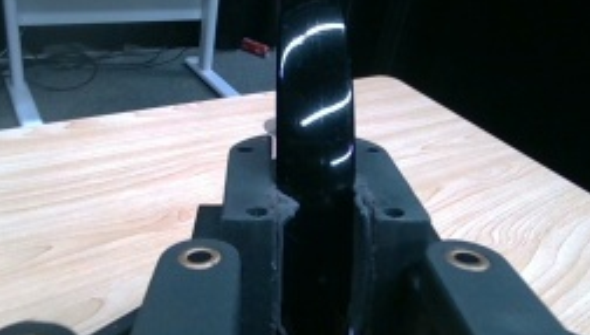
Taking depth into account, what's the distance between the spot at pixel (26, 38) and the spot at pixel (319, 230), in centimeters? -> 220.2
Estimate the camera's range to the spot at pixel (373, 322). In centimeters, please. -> 8.4
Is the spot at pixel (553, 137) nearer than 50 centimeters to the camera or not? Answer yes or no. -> no
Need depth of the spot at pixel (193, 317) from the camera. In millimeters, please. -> 61
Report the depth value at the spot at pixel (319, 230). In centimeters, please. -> 9.1
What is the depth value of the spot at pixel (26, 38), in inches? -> 76.3
